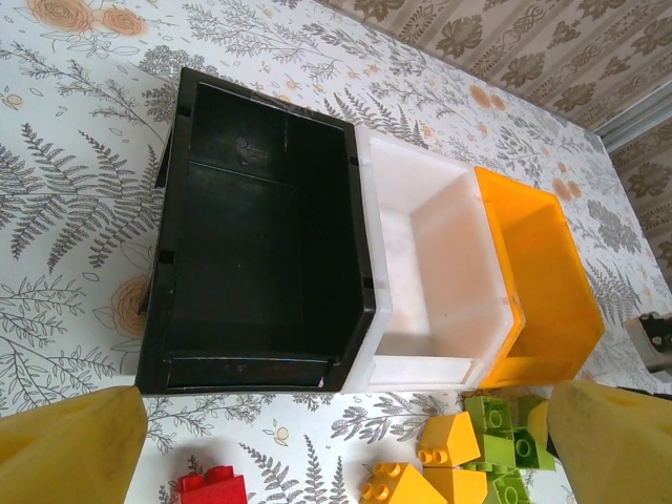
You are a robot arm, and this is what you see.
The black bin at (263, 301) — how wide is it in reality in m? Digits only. 0.118
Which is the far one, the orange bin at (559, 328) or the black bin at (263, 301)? orange bin
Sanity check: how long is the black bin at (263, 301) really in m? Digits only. 0.180
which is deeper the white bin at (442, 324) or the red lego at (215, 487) white bin
